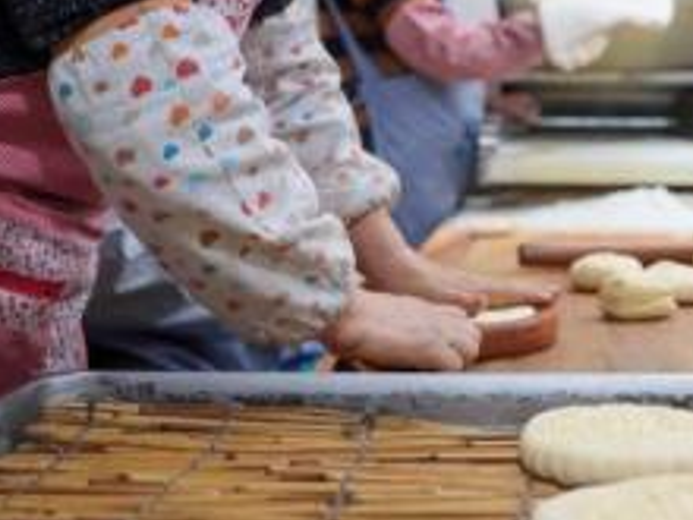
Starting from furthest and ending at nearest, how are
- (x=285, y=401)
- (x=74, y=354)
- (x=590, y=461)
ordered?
(x=74, y=354) → (x=285, y=401) → (x=590, y=461)

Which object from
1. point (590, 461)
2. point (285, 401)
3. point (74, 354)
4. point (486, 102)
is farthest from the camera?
point (486, 102)

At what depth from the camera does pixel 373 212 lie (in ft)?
5.41

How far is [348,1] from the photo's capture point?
9.22 ft

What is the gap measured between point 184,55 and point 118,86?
5 centimetres

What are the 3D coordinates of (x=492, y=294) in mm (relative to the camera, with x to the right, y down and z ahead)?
(174, 41, 1592)

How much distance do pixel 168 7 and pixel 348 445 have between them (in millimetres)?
358

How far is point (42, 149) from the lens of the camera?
4.00ft

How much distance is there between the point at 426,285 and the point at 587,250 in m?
0.49

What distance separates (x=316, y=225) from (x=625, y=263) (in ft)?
2.44

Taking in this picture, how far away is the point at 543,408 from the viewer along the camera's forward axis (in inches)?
43.2

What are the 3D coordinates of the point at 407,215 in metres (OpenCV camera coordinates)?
(0.14, -0.10, 2.98)

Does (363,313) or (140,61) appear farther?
(363,313)

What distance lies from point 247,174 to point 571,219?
1.56m

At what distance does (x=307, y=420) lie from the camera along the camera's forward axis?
1109 mm

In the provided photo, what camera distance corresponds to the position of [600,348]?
1500mm

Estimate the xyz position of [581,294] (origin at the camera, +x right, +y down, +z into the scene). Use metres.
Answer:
(0.32, 0.05, 1.83)

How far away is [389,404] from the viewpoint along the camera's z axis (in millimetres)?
1119

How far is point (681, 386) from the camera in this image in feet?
3.63

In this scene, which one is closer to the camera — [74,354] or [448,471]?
[448,471]

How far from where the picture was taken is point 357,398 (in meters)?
1.13

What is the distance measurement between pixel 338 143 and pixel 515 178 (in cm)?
129
